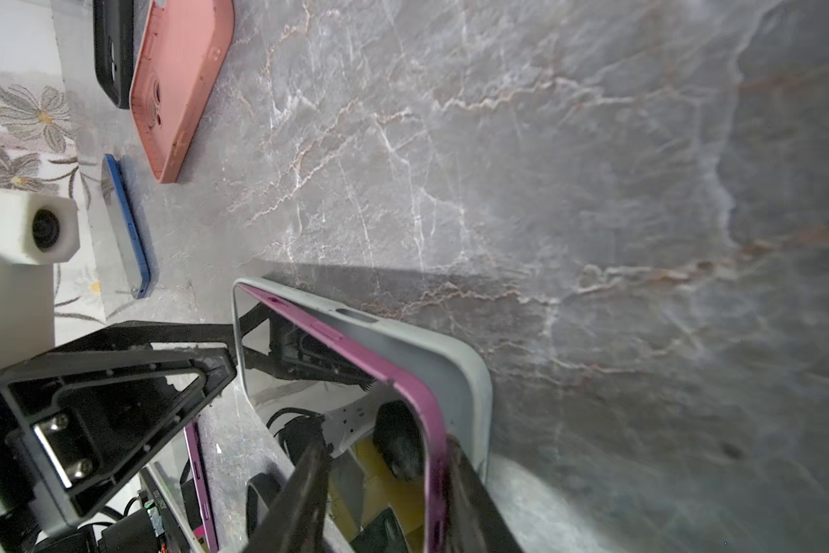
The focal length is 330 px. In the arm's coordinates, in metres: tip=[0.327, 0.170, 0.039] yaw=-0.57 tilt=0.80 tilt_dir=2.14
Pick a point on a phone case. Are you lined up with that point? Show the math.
Phone case: pixel (441, 363)
Going straight down, the gripper lands at: (432, 417)
Gap right in the image ≈ 0.008 m
Gap up in the image ≈ 0.023 m
Image right, in the arm's axes = (cos(yaw), sin(yaw)) = (cos(-0.57), sin(-0.57)) = (0.842, -0.540)
Image up, in the arm's axes = (-sin(yaw), cos(yaw)) = (0.540, 0.842)
Move = gap right × image right + gap up × image up = 0.008 × (0.842, -0.540) + 0.023 × (0.540, 0.842) = (0.019, 0.015) m
Target = tip + move = (0.327, 0.170) + (0.019, 0.015) = (0.346, 0.185) m
Distance to move = √(0.019² + 0.015²) = 0.024 m
Lined up (within 0.02 m)? 0.024 ≥ 0.02, so no
